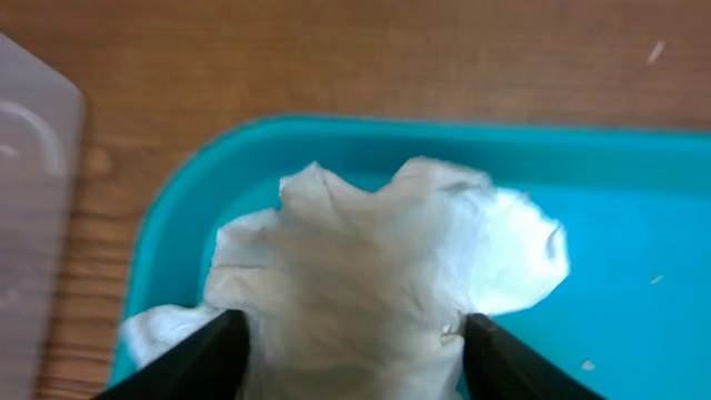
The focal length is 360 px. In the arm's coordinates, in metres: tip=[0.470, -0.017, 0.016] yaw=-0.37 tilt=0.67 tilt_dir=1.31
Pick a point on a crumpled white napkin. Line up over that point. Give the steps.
Crumpled white napkin: at (378, 256)
Spot straight below the gripper: (353, 328)
Offset right in the image ≈ 0.007 m
Offset up in the image ≈ 0.019 m
Image right, in the arm's axes = (cos(yaw), sin(yaw)) = (cos(-0.37), sin(-0.37)) = (0.932, -0.362)
Image up, in the arm's axes = (-sin(yaw), cos(yaw)) = (0.362, 0.932)
Move = offset right × image right + offset up × image up = 0.007 × (0.932, -0.362) + 0.019 × (0.362, 0.932) = (0.013, 0.015) m
Goal = tip + move = (0.470, -0.017) + (0.013, 0.015) = (0.483, -0.002) m
Distance to move = √(0.013² + 0.015²) = 0.01985 m
Lined up before the move (within 0.02 m)? 0.01985 < 0.02, so yes
